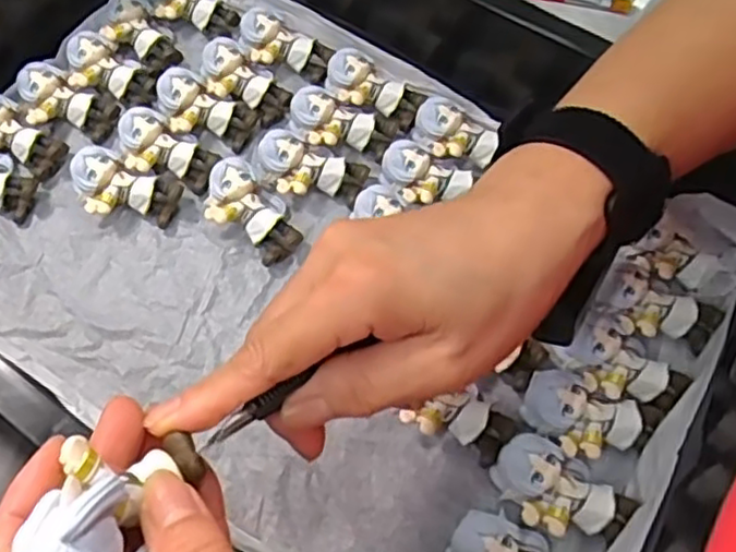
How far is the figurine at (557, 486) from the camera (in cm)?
32.8
